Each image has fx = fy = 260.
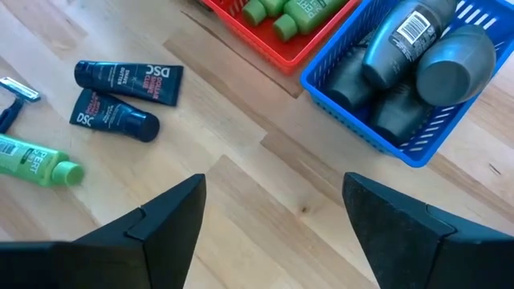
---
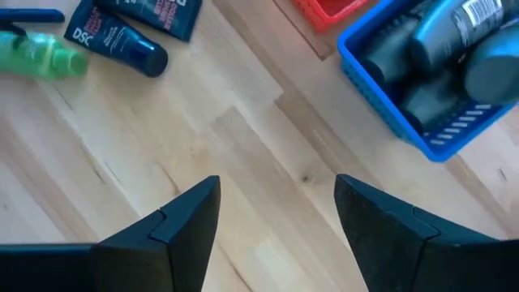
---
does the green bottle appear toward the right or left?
Left.
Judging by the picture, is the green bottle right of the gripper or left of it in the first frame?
Left.
